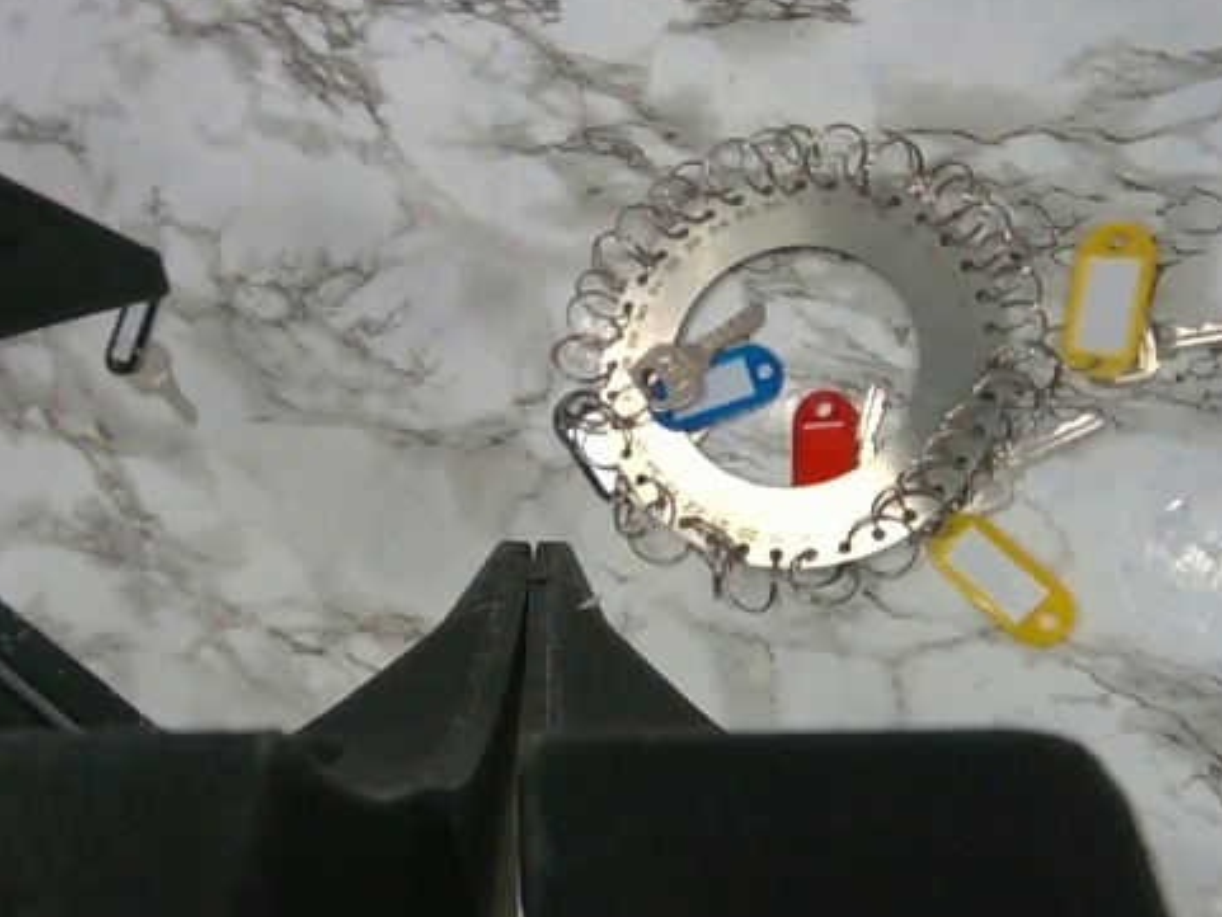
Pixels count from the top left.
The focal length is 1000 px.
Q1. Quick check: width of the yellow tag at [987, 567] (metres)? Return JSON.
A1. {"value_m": 0.022}

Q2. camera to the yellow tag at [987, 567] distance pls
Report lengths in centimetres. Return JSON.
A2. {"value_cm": 31.4}

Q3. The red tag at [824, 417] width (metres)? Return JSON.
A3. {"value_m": 0.021}

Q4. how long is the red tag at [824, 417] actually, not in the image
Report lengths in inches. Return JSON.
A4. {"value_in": 1.2}

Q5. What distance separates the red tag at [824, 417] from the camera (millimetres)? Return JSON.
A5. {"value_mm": 340}

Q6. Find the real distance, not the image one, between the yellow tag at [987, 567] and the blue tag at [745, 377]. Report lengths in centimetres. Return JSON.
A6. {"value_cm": 10.2}

